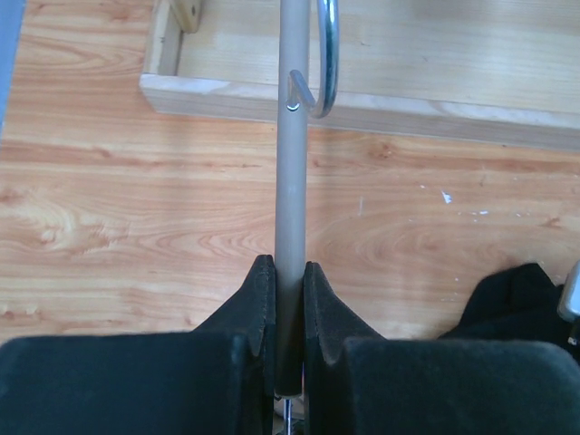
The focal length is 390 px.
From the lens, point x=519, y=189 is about 415 mm away.
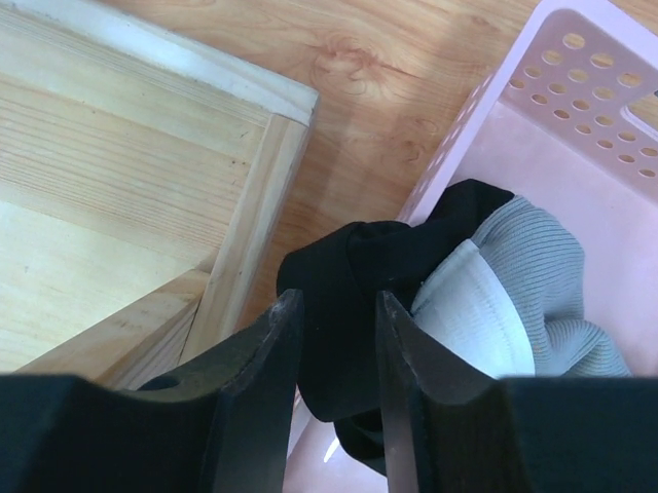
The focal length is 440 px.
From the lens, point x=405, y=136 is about 239 mm away.
